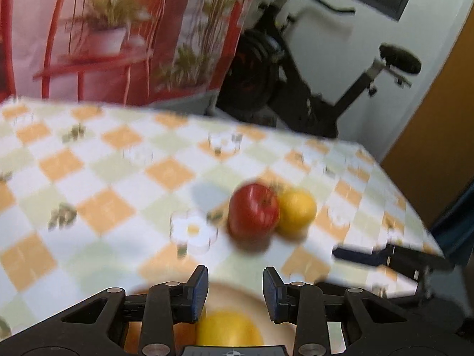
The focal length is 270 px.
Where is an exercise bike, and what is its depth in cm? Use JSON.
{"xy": [254, 84], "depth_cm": 126.8}
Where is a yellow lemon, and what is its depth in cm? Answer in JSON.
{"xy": [220, 327], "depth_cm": 17.7}
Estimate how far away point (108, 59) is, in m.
0.681
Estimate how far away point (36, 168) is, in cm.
27.5
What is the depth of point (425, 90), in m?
0.993
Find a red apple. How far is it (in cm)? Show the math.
Position in the image: (254, 206)
Endpoints: (253, 182), (253, 239)
Span in the image = 239 − 182 = 57 px
Actual span ≈ 6.2 cm
Depth = focal length × actual span / span in the image = 270 × 6.2 / 57 = 29.4 cm
